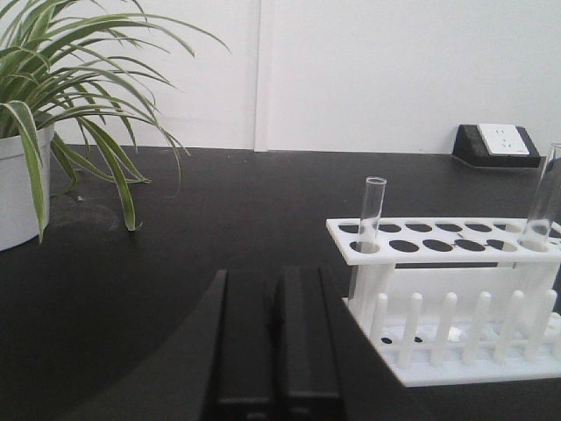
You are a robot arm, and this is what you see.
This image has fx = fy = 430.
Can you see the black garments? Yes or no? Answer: No
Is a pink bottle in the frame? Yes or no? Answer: No
